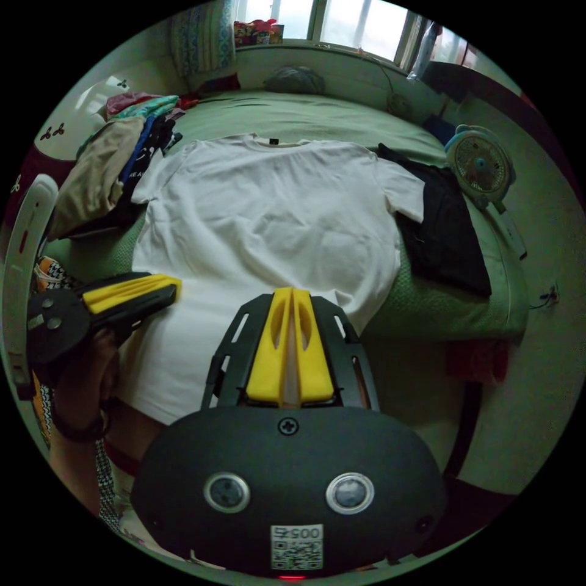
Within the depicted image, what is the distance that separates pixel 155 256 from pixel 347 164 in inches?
17.75

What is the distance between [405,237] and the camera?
255 mm

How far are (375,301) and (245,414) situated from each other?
24.1cm

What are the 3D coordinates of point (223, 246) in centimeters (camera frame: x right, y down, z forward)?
(-11.0, -7.8, 24.3)

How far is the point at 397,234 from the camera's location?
262 millimetres

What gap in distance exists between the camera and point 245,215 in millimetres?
257

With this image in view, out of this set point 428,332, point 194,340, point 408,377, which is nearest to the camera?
point 194,340

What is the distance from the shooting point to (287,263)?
0.240m

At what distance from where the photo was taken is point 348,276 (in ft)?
0.785

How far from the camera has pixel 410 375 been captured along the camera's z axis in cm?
68.5

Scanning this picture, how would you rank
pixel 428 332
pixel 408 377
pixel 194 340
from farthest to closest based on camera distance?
1. pixel 408 377
2. pixel 428 332
3. pixel 194 340

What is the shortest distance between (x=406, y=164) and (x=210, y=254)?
1.742ft

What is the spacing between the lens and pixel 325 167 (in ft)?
1.022

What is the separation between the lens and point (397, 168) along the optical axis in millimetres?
308

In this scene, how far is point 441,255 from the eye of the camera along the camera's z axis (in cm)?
24.3

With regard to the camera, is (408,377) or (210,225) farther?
(408,377)

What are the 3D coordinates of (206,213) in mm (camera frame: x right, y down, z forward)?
(-157, -149, 259)

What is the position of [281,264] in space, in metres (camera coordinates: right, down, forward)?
(-0.019, -0.046, 0.239)

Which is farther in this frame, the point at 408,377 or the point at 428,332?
the point at 408,377

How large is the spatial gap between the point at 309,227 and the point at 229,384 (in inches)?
9.68

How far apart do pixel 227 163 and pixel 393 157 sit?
420 mm

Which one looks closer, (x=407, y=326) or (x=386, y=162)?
(x=407, y=326)

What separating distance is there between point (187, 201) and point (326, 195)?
27.5 cm
